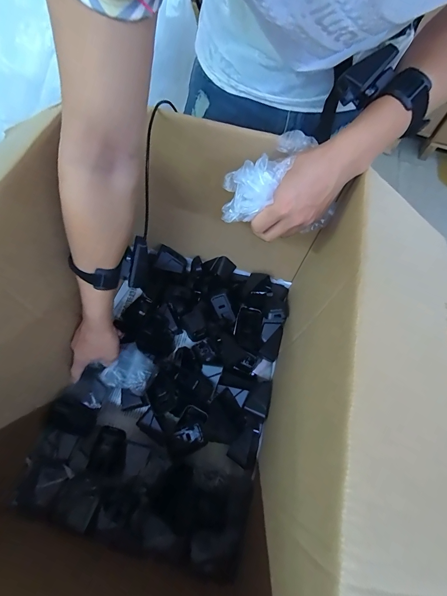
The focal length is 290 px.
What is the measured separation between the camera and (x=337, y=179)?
32.3cm

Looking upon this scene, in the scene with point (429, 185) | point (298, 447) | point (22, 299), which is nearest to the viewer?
point (298, 447)

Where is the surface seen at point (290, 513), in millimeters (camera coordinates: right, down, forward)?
(62, 198, 269)

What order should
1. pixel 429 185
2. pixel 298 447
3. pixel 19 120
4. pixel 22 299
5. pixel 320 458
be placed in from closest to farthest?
pixel 320 458
pixel 298 447
pixel 22 299
pixel 19 120
pixel 429 185

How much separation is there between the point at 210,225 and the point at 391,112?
0.319 m

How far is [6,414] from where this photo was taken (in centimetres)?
38.2

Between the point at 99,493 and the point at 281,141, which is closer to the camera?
the point at 281,141

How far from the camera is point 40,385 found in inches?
16.95

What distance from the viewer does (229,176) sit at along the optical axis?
1.128 ft

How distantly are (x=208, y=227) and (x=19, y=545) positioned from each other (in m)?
0.557

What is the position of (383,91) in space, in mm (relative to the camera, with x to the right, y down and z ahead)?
(174, -225, 320)

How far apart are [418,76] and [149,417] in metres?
0.576

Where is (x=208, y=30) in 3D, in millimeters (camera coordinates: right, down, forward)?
(-20, -371, 408)

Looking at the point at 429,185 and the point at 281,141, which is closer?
the point at 281,141

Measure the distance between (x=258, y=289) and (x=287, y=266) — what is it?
7.5 cm

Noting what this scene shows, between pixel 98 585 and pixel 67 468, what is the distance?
157mm

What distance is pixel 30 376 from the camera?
0.403m

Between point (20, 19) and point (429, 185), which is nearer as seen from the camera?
point (20, 19)

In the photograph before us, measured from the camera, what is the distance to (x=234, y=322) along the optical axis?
0.584m

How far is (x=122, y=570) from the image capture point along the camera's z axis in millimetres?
418

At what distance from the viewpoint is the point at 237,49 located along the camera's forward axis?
0.403m

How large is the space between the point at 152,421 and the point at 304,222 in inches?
15.59

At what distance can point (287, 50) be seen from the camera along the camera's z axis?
298 millimetres
